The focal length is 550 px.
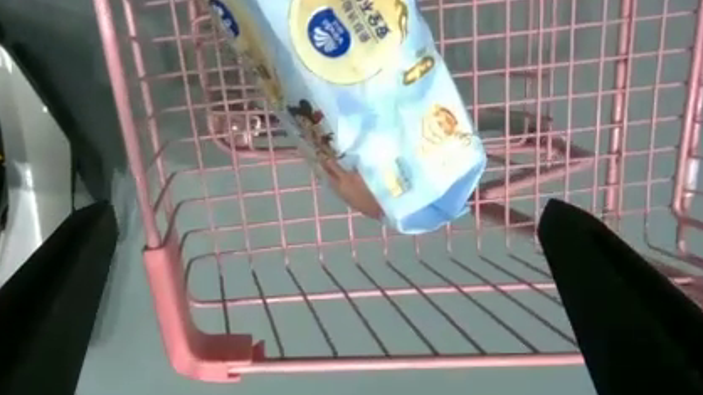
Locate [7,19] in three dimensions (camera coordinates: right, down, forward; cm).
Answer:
(-54.0, -28.2, 83.3)

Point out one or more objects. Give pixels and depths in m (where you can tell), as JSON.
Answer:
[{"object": "pink cart", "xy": [421, 362]}, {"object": "light-blue tissue pack", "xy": [333, 73], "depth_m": 0.274}]

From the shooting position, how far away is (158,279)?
0.883ft

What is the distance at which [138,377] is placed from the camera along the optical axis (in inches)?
42.51

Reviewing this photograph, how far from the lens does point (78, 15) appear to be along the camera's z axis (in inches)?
33.24

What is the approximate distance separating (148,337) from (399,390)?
53.5 cm

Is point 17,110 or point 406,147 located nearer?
point 406,147

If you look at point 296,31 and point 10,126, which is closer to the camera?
point 296,31

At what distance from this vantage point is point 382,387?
116.5 cm

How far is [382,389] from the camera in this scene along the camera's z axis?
3.827ft

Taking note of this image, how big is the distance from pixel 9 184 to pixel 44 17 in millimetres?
279

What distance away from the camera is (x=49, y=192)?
756 mm

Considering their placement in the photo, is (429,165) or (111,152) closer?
(429,165)

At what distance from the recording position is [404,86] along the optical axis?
28.5cm

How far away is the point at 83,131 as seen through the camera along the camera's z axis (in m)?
0.92

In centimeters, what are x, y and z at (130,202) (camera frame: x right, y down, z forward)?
(-39.9, 0.9, 96.3)

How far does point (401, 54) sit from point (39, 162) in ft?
2.14

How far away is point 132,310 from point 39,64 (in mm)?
469
